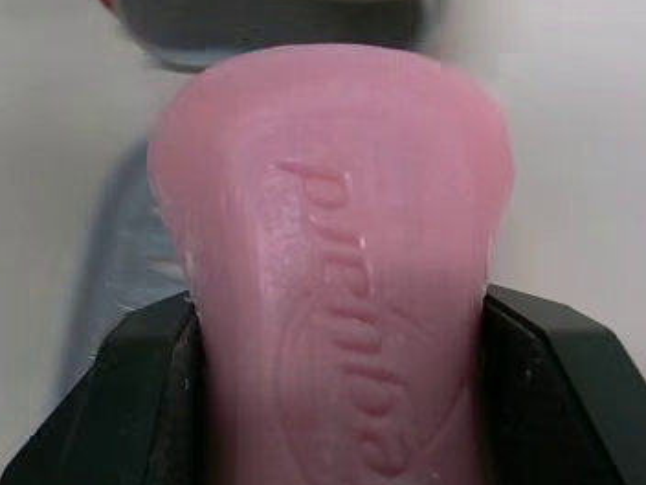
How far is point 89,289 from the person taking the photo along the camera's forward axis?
0.13m

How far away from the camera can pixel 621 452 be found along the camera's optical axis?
6.2cm

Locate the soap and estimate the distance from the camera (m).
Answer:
(331,353), 0.079 m

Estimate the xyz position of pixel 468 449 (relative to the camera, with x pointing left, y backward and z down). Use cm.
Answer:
(-1.6, -8.2, 2.3)

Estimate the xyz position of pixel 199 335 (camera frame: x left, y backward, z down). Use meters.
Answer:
(0.015, -0.083, 0.011)

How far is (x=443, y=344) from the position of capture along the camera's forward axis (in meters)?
0.08

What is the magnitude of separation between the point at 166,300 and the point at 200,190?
0.01m

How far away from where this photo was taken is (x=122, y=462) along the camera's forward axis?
0.198 feet

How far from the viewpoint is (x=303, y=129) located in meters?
0.09

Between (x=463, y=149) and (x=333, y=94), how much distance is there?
0.059 feet

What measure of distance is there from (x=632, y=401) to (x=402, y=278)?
2.7cm

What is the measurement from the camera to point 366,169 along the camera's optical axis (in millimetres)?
87

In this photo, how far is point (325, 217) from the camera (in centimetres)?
8.4

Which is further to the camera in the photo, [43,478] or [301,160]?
[301,160]

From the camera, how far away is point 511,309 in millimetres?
82

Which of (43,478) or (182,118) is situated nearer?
(43,478)

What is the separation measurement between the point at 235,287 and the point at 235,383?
0.036 ft
